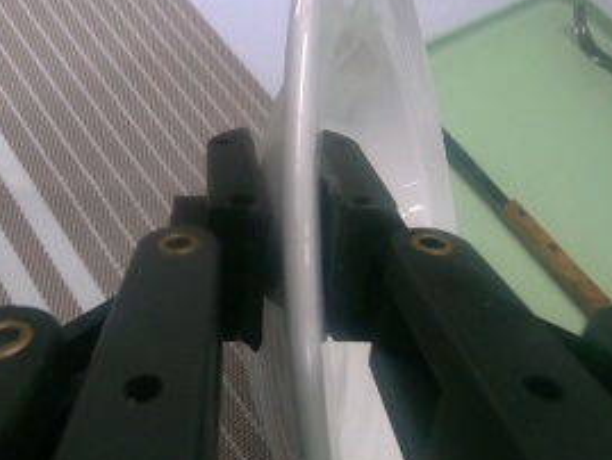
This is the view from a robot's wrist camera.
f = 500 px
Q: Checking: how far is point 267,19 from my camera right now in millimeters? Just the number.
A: 342
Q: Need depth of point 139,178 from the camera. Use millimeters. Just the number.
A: 245
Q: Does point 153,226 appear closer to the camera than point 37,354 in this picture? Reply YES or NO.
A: NO.
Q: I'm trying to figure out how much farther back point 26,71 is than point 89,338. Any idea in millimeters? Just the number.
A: 175
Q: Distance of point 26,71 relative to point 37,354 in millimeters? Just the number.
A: 245
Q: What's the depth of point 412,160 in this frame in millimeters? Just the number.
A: 194
